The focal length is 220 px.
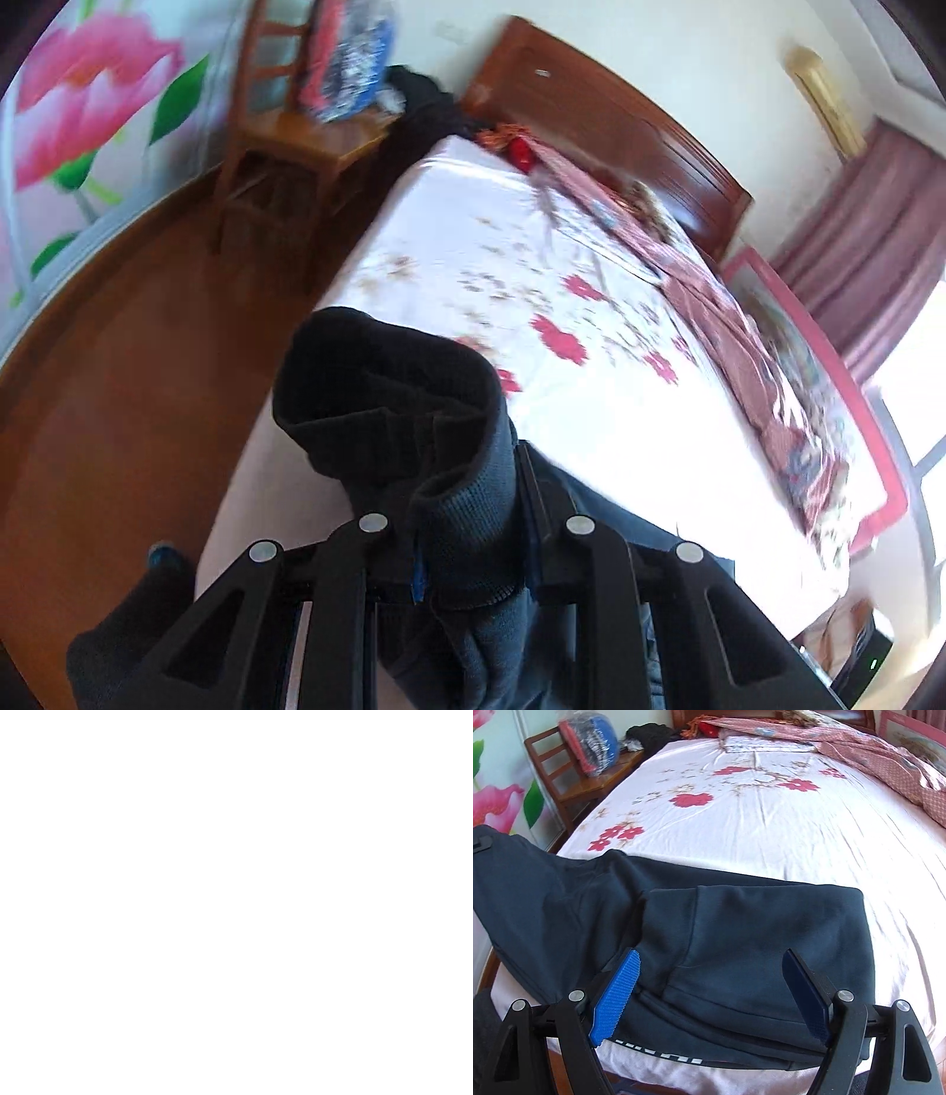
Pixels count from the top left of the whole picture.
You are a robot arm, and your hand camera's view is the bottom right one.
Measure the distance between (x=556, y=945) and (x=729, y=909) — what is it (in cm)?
22.8

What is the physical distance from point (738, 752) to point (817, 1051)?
1006 mm

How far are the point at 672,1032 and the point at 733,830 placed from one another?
0.33 meters

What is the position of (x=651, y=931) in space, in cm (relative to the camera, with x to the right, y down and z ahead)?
(-6.1, 3.0, 22.4)

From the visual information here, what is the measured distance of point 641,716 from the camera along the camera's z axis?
1340mm

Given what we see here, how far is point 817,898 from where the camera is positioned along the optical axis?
0.22 metres

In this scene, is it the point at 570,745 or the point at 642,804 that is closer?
the point at 642,804

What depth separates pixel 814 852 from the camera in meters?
0.33

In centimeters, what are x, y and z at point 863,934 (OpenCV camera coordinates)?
(16.4, 3.5, 19.3)

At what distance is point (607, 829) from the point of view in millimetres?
455

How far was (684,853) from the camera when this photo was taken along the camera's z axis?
0.36 meters

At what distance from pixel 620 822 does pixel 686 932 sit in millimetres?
376

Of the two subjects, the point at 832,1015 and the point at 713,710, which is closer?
the point at 832,1015

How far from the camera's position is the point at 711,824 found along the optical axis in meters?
0.41

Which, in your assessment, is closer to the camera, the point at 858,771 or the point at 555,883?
the point at 555,883

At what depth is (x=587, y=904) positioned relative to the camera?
0.864 ft

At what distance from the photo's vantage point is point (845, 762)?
659 millimetres
